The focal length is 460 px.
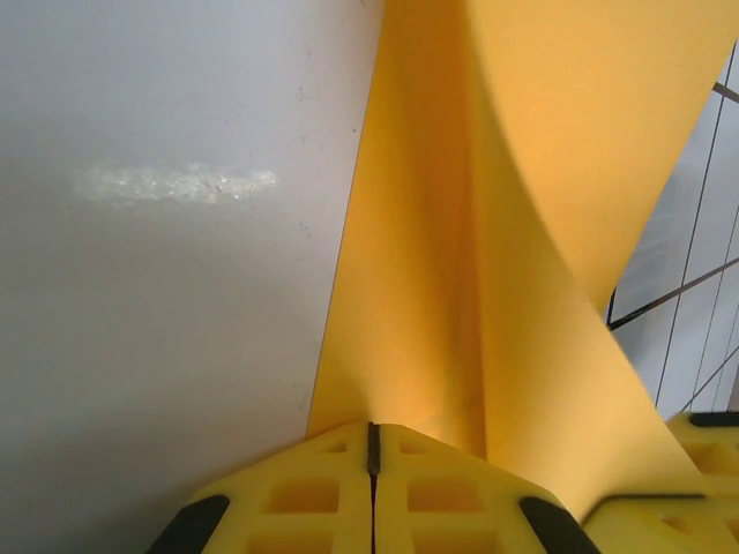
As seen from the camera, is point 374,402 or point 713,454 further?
point 713,454

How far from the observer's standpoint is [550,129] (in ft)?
0.38

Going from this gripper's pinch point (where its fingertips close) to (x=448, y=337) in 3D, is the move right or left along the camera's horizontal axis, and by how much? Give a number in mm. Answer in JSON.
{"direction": "right", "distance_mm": 17}

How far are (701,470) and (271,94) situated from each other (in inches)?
5.35

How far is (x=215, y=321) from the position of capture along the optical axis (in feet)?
0.22

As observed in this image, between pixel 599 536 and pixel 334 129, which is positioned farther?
pixel 599 536

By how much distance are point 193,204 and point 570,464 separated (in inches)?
3.77

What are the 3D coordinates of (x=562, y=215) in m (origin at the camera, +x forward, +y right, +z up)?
(0.130, 0.056, 0.018)

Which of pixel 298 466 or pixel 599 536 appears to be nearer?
pixel 298 466

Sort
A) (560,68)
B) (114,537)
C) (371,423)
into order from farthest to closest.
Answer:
(560,68)
(371,423)
(114,537)

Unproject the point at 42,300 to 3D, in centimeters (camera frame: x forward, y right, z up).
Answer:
(5.2, -3.8, -0.2)

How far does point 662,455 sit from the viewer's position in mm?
103

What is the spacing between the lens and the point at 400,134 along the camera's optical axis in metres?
0.08

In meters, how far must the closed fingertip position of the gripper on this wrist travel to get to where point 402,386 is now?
0.01

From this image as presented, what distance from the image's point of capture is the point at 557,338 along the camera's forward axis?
3.68 inches

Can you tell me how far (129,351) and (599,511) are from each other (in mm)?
108

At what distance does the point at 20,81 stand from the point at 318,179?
3.9 cm

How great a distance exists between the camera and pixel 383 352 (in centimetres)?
9.2

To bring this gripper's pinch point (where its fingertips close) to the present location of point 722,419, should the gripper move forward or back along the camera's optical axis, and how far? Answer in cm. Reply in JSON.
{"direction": "forward", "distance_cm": 2.9}

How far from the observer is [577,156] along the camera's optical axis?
12.7 centimetres

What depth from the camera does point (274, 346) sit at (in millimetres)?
75

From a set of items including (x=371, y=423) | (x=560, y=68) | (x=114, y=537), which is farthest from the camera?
(x=560, y=68)

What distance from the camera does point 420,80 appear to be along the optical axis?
3.24 inches

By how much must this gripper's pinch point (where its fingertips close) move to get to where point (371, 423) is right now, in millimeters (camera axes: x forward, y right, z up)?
(-4, -1, 6)

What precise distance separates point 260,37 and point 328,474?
0.07m

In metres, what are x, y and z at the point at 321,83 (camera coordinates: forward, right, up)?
(0.071, -0.007, 0.030)
